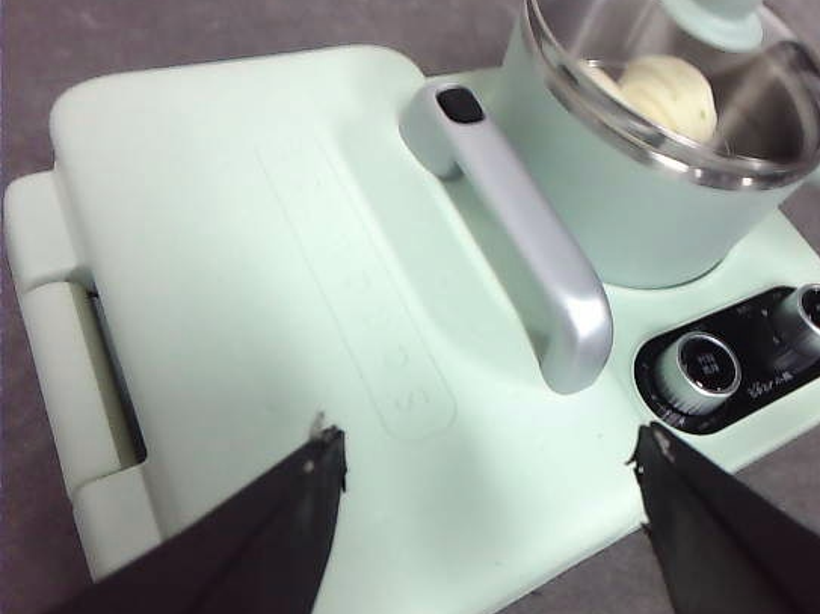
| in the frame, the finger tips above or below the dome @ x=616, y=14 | Below |
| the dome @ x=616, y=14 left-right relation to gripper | Right |
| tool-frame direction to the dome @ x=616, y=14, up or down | Up |
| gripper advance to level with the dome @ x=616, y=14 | 288 mm |
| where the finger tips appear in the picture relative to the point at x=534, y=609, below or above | Above |
